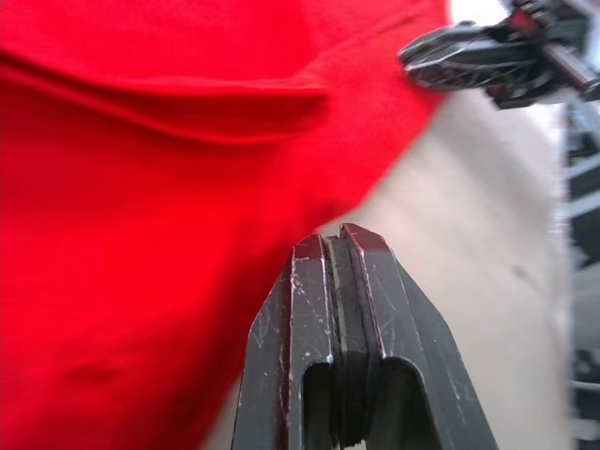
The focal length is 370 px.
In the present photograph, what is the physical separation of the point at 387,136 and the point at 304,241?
0.099 meters

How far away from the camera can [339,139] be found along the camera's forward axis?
13.7cm

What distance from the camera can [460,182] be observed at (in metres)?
0.192

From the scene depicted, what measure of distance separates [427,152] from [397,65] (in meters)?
0.049

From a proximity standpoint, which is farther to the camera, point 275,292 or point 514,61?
point 514,61

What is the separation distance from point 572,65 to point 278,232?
0.594 feet

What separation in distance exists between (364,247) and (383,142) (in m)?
0.096

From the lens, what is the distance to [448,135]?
0.681 ft

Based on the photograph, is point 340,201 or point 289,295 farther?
point 340,201

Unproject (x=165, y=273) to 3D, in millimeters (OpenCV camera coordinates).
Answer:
(-30, 11, 82)

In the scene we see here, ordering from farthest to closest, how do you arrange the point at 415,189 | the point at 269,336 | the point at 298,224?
the point at 415,189 > the point at 298,224 > the point at 269,336

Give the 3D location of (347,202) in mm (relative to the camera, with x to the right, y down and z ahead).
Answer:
(16, -7, 127)

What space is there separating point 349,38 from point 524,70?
0.098m

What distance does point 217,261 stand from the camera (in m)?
0.088

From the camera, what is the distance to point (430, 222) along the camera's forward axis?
0.155 metres

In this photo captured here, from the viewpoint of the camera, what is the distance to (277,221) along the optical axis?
0.099 m

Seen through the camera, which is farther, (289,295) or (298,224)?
(298,224)

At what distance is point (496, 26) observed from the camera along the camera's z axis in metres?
0.186

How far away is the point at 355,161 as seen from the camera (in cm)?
14.0

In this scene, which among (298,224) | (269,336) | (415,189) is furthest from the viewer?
(415,189)

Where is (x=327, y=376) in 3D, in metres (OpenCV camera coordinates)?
(0.004, 0.023, 0.056)

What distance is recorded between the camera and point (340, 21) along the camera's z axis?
0.583 ft

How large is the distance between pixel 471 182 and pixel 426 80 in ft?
0.195
